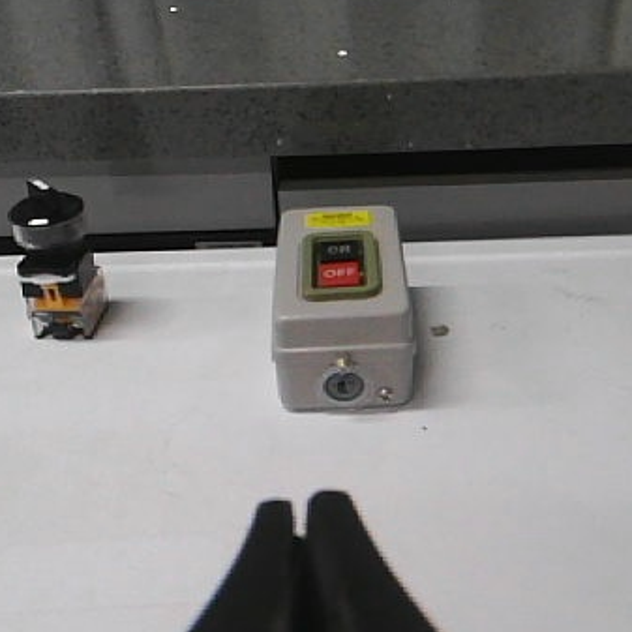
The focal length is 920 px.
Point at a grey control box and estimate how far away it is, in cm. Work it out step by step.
Position in the image: (342, 302)
Endpoints: (274, 311), (409, 306)
Size in pixels = √((409 - 274)² + (311 - 306)²) = 135 px
True size ≈ 5.4 cm
Depth = focal length × true size / size in pixels = 920 × 5.4 / 135 = 36.8 cm
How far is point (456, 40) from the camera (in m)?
0.513
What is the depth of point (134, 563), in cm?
32.8
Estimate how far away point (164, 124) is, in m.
0.479
